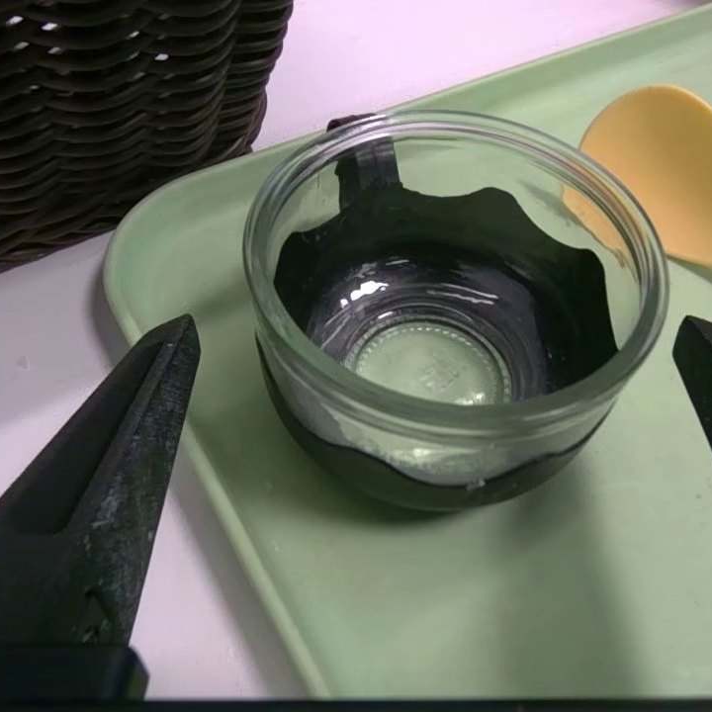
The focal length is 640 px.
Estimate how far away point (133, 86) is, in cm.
13.9
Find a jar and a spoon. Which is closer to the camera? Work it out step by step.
Jar: at (445, 426), depth ≈ 9.7 cm
Spoon: at (660, 139), depth ≈ 17.8 cm
Compare the depths: 9.7 < 17.8
Closer to the camera: jar
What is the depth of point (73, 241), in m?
0.177
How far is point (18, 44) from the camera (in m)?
0.115
